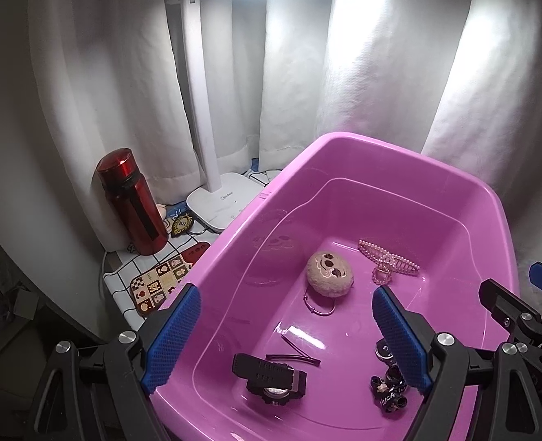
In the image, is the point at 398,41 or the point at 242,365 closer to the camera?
the point at 242,365

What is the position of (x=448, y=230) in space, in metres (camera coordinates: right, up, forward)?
(0.250, -0.015, 0.291)

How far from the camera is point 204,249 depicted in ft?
1.369

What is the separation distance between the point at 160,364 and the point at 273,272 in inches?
8.37

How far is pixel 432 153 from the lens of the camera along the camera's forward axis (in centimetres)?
28.0

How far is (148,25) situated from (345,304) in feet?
1.661

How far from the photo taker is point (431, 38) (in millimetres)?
220

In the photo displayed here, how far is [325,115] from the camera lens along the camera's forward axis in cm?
32.3

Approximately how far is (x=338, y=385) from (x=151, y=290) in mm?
309

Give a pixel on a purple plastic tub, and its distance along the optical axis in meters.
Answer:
(503, 225), 0.181 meters

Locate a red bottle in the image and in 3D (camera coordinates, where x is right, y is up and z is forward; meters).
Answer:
(132, 200), at (-0.210, 0.030, 0.340)

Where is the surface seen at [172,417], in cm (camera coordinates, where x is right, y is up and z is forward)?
(-5.9, -11.2, 10.3)

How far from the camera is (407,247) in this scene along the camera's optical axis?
1.152ft

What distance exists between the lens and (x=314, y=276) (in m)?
0.327

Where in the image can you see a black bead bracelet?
(389, 392)

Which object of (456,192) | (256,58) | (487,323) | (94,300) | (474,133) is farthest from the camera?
(94,300)

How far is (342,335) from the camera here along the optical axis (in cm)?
30.6

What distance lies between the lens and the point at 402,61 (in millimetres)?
248

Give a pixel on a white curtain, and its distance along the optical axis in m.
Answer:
[369,90], 0.268 m

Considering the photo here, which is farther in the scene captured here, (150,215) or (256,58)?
(256,58)

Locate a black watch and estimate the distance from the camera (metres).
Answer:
[271, 380], 0.194 metres

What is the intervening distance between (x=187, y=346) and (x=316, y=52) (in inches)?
18.33

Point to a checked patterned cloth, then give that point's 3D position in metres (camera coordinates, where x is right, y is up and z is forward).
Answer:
[157,278], at (-0.189, -0.095, 0.378)
